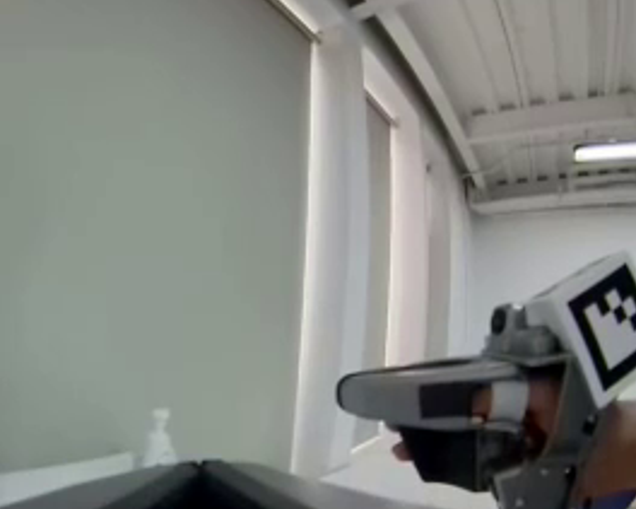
distance camera to the spot at x=246, y=406: 1.1 meters
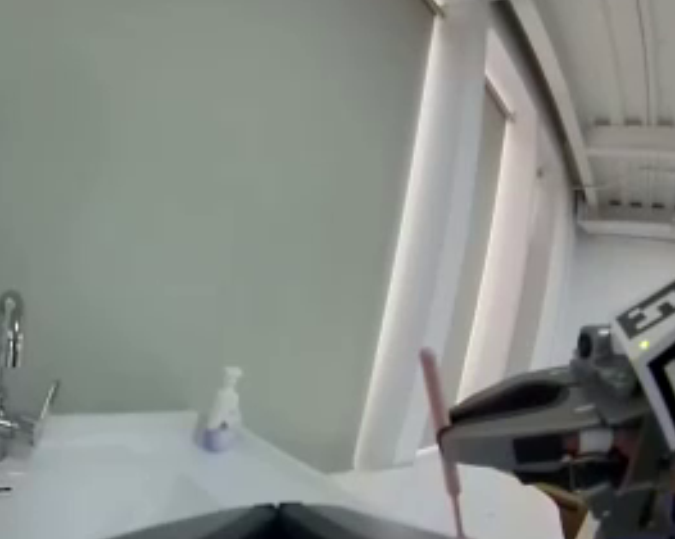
distance camera to the spot at x=381, y=263: 1.4 meters
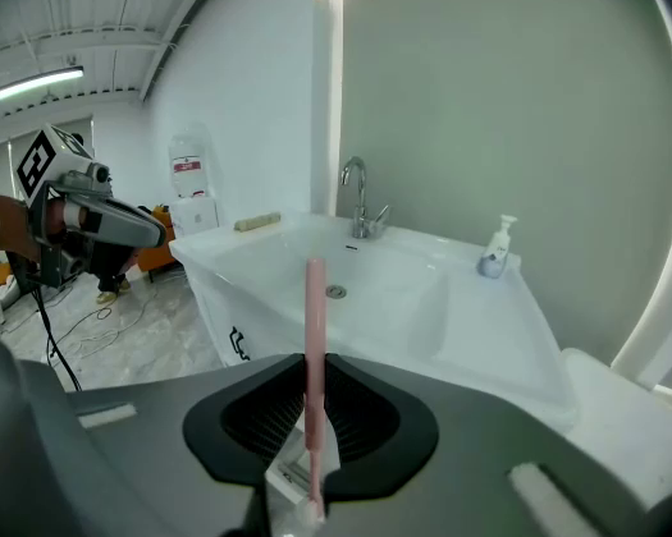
distance camera to the spot at x=329, y=294: 0.6 meters
